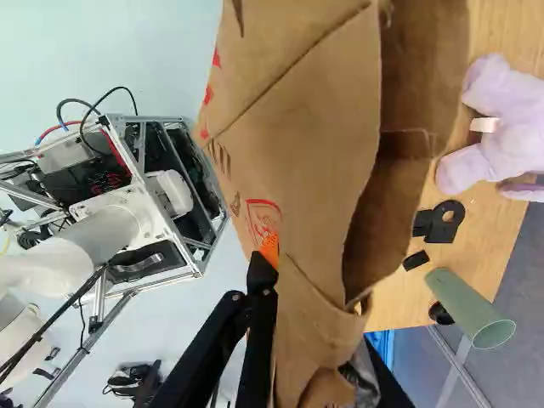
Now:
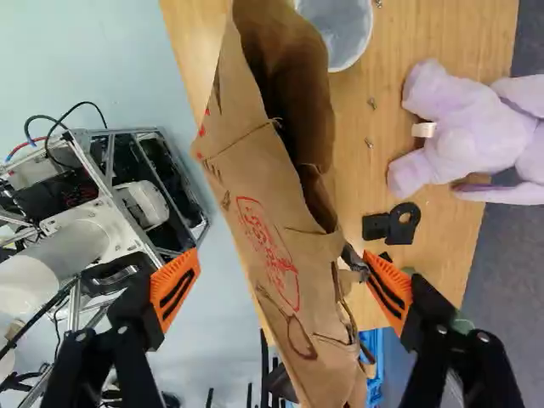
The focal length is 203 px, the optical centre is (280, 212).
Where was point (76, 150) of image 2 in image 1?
[111, 135]
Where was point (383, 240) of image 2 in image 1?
[423, 238]
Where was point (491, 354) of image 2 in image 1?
on the gripper
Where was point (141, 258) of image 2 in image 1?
[167, 247]
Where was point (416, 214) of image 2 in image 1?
[460, 212]
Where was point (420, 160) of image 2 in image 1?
[475, 155]
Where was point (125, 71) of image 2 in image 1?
[152, 59]
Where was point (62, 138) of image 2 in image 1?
[98, 122]
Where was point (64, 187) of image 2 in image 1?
[90, 173]
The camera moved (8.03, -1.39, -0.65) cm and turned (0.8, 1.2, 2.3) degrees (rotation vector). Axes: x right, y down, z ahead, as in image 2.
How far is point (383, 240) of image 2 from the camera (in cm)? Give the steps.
Match in image 1: (423, 238)
Lens distortion: small
Corrected for the turn = (423, 238) rotated by (-0.8, -1.2, -2.3) degrees = (418, 235)
Shift in x = 418 - 383 = 35 px
Pixels from centre = 418 - 280 = 138 px
Depth = (focal length * move right - pixels from centre * move ahead) / shift = (203 * 8.03 - 138 * (-0.65)) / 35 = (1630.09 - (-89.7)) / 35 = 1719.79 / 35 = 49.1 cm
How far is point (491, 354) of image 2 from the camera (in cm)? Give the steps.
Match in image 1: it moves with the camera, so can't triangulate
Depth ≈ 9.0 cm
